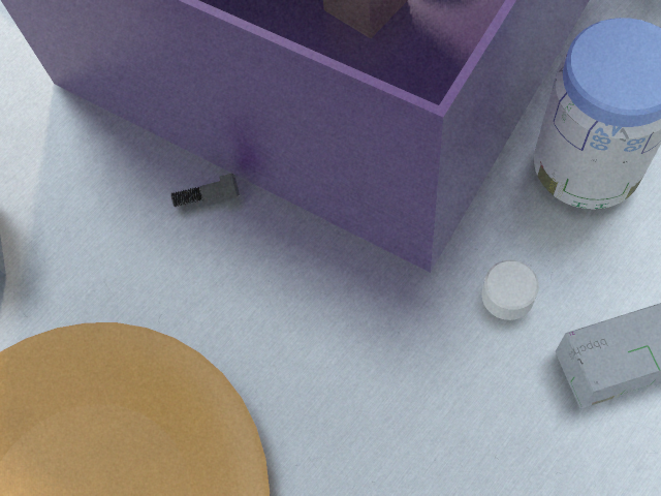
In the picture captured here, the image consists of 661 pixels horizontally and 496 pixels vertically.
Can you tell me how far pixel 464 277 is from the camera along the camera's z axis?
50.1cm

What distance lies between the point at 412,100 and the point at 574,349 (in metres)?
0.17

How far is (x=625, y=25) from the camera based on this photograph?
0.44m

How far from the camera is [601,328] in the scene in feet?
1.46

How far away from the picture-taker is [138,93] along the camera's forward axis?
20.23 inches

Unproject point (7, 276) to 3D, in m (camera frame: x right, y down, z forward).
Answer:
(-0.205, 0.018, 0.525)

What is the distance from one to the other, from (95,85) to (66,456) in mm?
237

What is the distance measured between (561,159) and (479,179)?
0.05m

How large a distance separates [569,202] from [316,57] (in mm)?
214

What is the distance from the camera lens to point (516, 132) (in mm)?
540

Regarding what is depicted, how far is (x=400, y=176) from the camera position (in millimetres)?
417

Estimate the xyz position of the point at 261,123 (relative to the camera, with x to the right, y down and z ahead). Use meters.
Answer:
(-0.038, -0.068, 0.453)

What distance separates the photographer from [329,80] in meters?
0.37

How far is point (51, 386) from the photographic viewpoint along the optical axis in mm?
482

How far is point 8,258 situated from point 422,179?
284 mm

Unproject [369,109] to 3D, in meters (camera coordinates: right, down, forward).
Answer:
(0.018, -0.063, 0.377)

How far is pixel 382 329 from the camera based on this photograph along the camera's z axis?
1.611 ft

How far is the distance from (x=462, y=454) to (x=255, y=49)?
0.24 m
